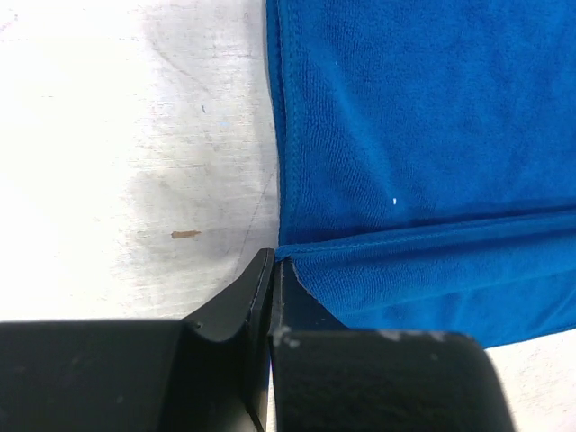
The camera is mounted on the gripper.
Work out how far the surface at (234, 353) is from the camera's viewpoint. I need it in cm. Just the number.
5.1
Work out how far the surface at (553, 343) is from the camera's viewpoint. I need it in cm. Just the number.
29.1
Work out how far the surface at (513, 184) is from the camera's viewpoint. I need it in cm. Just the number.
19.6
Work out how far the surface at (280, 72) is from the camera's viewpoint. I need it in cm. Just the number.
13.7
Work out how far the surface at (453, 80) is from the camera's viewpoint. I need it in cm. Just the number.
16.1
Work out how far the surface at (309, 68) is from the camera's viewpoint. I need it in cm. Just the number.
13.7
